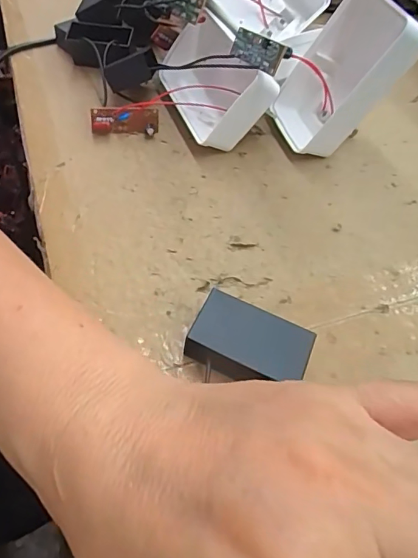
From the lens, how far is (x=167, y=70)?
296 mm

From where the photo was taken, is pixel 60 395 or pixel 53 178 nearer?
pixel 60 395

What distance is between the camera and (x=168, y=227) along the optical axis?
247mm

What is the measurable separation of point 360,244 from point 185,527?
190 millimetres

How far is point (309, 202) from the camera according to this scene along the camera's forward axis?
0.268 m

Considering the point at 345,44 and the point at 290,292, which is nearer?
the point at 290,292

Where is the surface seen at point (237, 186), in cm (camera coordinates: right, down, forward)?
(1.6, -5.7, 27.2)

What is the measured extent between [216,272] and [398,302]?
0.292 feet

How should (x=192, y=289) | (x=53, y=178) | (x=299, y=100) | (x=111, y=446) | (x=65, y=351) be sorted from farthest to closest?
1. (x=299, y=100)
2. (x=53, y=178)
3. (x=192, y=289)
4. (x=65, y=351)
5. (x=111, y=446)

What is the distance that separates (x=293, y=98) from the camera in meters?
0.303

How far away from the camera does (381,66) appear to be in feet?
0.796

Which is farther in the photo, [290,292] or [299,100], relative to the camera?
[299,100]

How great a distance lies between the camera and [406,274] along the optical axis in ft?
0.804

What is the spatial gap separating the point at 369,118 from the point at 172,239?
170mm

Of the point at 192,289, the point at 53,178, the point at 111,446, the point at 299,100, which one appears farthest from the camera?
the point at 299,100

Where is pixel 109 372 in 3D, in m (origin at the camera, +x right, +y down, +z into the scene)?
(-0.033, 0.030, 0.147)

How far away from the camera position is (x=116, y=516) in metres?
0.113

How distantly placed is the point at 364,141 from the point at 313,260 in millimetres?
114

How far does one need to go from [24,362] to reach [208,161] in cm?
18.3

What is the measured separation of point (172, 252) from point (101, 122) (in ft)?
0.367

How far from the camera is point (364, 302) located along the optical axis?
233 mm

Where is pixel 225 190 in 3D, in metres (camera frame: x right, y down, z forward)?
(0.009, -0.054, 0.268)

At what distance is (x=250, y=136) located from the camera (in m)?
0.299
